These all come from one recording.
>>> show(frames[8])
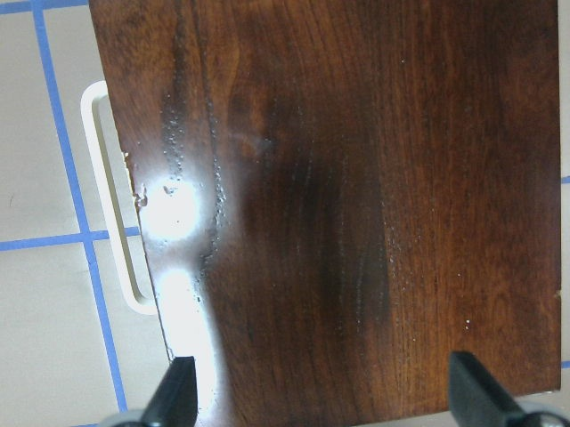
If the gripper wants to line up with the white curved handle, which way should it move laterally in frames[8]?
Left
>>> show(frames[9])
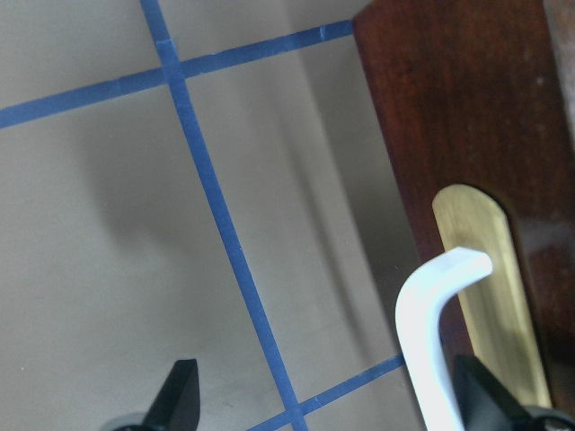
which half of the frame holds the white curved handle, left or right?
Right
